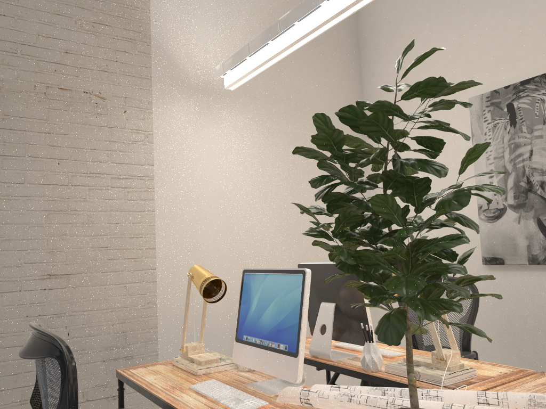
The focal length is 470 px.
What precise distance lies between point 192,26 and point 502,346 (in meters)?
3.10

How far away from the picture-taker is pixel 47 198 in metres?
2.77

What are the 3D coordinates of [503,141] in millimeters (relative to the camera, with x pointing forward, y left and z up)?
(3147, -1531, 469)

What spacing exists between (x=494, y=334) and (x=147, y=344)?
7.63 feet

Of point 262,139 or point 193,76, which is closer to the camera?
point 193,76

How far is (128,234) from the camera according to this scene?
300cm

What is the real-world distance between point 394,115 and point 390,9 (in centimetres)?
338

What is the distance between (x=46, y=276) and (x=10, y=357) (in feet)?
1.52

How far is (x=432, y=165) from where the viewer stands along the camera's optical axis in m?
1.05

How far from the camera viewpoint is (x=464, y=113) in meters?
3.45

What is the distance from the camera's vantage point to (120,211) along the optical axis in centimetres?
299

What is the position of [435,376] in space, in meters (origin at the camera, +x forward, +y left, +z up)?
(1.86, -0.64, -0.65)

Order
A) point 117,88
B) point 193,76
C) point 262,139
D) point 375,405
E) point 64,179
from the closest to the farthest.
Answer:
1. point 375,405
2. point 64,179
3. point 117,88
4. point 193,76
5. point 262,139

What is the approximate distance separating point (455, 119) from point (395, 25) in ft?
3.49

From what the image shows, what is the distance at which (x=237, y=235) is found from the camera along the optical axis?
11.3 feet

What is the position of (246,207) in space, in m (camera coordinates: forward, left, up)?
(3.51, 0.20, 0.03)

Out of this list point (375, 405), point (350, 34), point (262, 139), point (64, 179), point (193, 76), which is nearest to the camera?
point (375, 405)

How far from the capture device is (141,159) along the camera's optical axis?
3.10 meters

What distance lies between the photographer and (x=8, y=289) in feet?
8.56

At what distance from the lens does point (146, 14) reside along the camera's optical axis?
10.6ft

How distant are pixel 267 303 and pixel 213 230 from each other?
1.47m

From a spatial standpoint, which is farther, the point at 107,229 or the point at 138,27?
the point at 138,27
